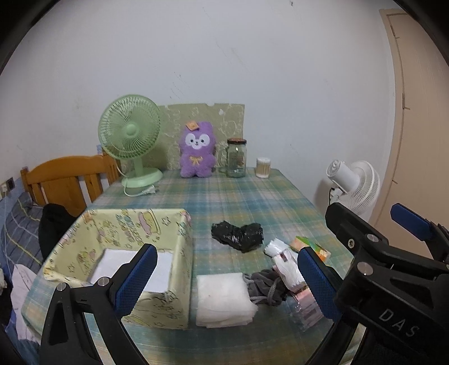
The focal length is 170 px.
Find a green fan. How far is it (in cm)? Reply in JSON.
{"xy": [130, 123], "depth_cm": 43.0}
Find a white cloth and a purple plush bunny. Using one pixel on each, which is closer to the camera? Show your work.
White cloth: at (225, 304), depth ≈ 18.7 cm
Purple plush bunny: at (197, 145), depth ≈ 60.8 cm
Comparison: 18.7 < 60.8
Closer: white cloth
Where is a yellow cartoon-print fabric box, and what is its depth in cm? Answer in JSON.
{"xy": [98, 230], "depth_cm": 25.4}
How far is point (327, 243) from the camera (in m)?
0.326
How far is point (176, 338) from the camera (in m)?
0.158
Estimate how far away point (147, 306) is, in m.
0.131
